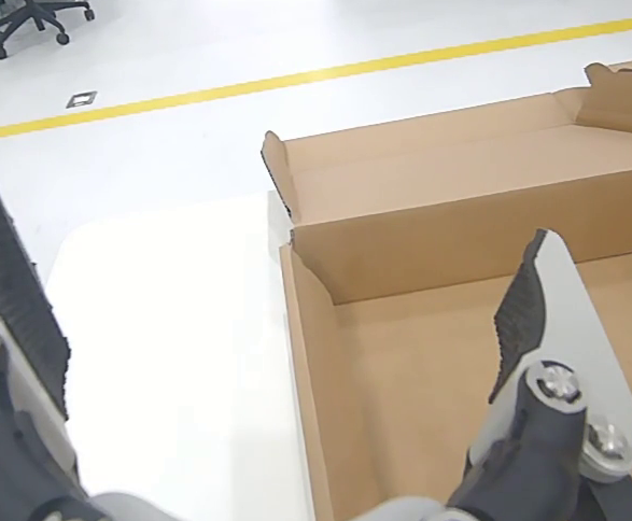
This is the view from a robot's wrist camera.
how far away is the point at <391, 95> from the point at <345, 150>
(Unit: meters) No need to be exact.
1.43 m
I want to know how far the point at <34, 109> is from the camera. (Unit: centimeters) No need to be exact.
213 cm
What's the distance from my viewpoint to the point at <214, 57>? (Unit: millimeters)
2262 mm
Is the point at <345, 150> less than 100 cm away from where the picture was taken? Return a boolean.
true
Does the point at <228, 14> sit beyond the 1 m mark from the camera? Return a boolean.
true
